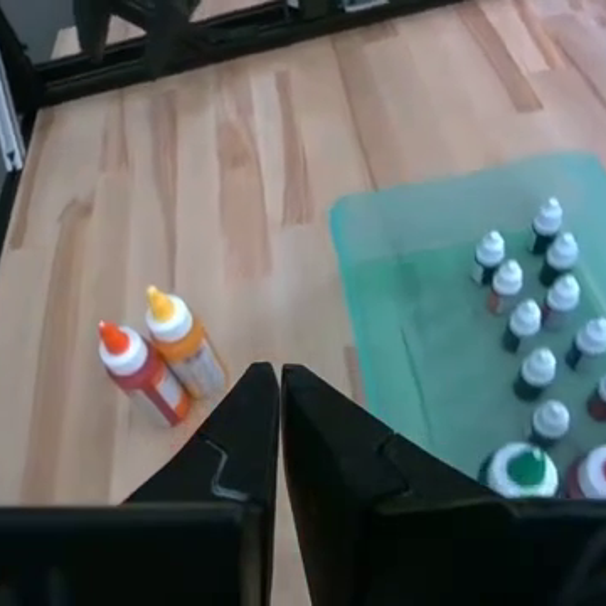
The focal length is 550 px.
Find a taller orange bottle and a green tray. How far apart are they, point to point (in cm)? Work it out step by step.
Taller orange bottle: at (179, 335), depth: about 34.4 cm
Green tray: at (436, 367), depth: about 38.5 cm
Offset across the image: about 17.9 cm
Depth offset = 38.5 - 34.4 = 4.1 cm
Total distance = sqrt(offset across the image^2 + depth offset^2) = sqrt(17.9^2 + 4.1^2) = 18.4 cm
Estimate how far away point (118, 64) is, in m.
0.684
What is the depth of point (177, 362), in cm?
36.3
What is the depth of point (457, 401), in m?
0.368
